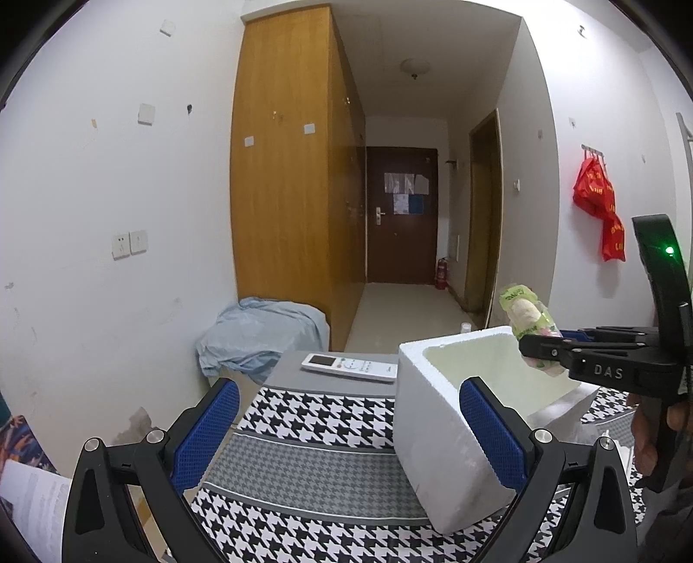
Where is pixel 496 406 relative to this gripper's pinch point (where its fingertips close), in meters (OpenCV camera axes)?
(0.054, 0.004, -0.049)

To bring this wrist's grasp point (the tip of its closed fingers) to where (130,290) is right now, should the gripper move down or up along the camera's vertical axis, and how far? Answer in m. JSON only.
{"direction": "up", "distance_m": 0.075}

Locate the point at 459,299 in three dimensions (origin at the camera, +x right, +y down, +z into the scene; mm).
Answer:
(1360, -30, 3075)

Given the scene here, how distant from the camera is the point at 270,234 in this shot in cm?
141.1

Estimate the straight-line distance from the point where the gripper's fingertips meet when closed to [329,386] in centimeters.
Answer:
36.4

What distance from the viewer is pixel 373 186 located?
11.704ft

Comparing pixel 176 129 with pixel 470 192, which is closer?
pixel 176 129

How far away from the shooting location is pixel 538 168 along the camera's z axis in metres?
1.164

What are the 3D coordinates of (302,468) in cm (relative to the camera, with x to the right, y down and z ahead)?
(-6.0, 21.9, 29.8)

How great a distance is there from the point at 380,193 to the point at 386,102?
1342mm

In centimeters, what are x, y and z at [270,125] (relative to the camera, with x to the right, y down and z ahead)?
(-43.1, -97.7, 120.0)

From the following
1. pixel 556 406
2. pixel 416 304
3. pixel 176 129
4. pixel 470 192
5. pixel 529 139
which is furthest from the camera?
pixel 416 304

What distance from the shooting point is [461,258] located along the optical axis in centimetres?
297.1

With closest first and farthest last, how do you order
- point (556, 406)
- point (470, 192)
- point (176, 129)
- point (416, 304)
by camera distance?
point (556, 406)
point (176, 129)
point (470, 192)
point (416, 304)

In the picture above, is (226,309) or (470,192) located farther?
(470,192)

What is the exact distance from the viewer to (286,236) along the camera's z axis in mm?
1401

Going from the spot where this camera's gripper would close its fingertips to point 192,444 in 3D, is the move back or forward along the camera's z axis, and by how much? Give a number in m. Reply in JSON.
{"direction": "back", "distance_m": 0.064}

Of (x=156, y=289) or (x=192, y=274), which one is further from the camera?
(x=192, y=274)

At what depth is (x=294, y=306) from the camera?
1.441m

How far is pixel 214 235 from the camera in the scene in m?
1.256

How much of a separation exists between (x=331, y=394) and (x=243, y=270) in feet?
4.126

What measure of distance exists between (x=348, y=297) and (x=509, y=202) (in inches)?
59.13

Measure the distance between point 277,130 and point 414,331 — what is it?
1.987m

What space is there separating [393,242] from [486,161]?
1857 mm

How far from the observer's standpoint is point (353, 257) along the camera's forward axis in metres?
2.425

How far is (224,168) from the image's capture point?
49.28 inches

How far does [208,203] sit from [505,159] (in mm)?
2074
